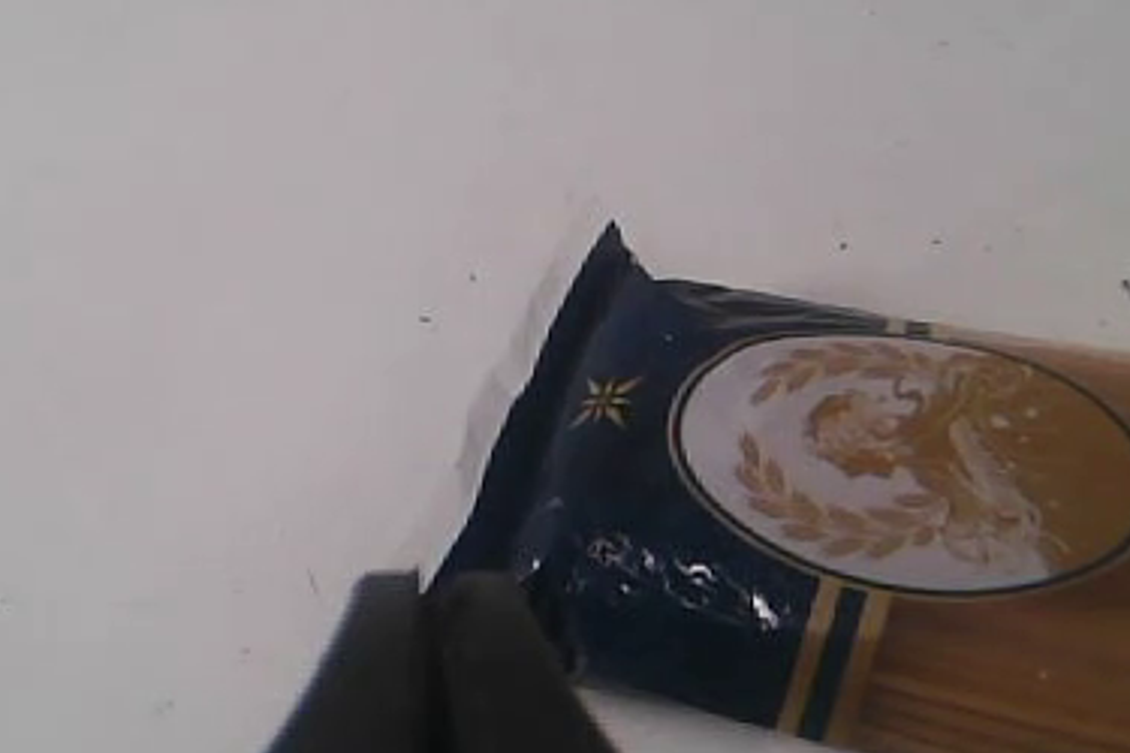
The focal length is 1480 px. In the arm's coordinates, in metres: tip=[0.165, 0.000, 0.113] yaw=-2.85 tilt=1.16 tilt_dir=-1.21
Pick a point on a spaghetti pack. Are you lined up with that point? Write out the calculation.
Spaghetti pack: at (1023, 594)
Spot straight below the gripper: below the picture
Gap right in the picture ≈ 0.074 m
Gap up in the picture ≈ 0.061 m
Picture right, in the arm's axes = (cos(yaw), sin(yaw)) = (cos(-2.85), sin(-2.85)) = (-0.958, -0.287)
Picture up, in the arm's axes = (-sin(yaw), cos(yaw)) = (0.287, -0.958)
Move = gap right × picture right + gap up × picture up = 0.074 × (-0.958, -0.287) + 0.061 × (0.287, -0.958) = (-0.053, -0.080) m
Target = tip + move = (0.165, 0.000) + (-0.053, -0.080) = (0.112, -0.080) m
Distance to move = √((-0.053)² + (-0.080)²) = 0.096 m
Lined up (within 0.02 m)? 0.096 ≥ 0.02, so no
